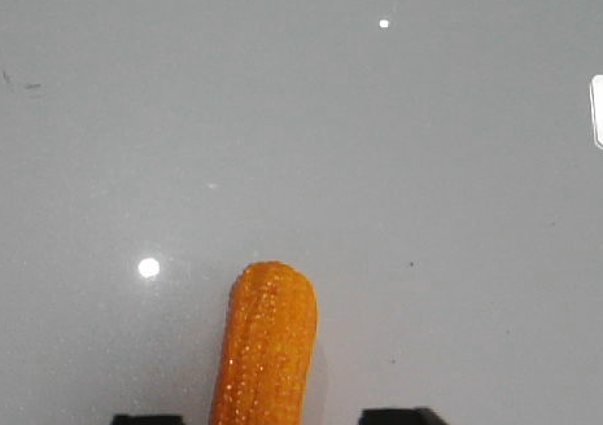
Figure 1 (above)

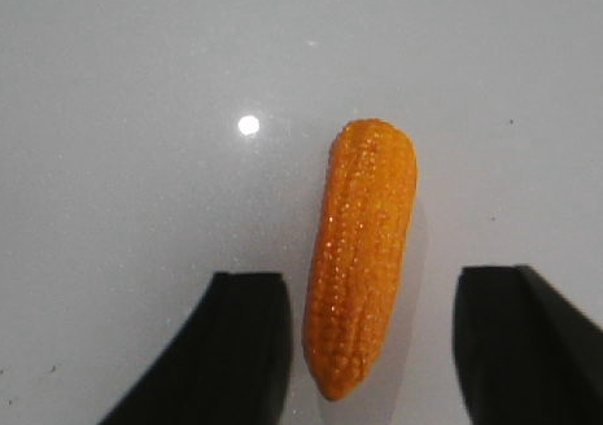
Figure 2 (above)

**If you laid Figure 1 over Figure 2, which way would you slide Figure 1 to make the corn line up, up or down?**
up

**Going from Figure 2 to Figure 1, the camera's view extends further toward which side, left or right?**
right

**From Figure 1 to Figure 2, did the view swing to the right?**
no

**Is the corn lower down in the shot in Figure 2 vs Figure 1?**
no

